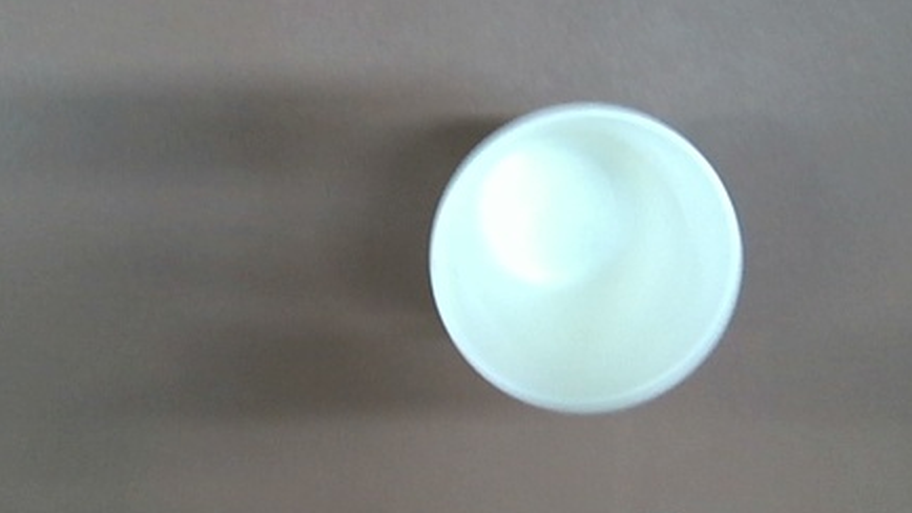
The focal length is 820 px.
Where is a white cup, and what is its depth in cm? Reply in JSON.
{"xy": [587, 251], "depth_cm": 27.0}
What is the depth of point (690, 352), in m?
0.212
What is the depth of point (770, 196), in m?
0.275
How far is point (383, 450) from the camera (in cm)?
29.4
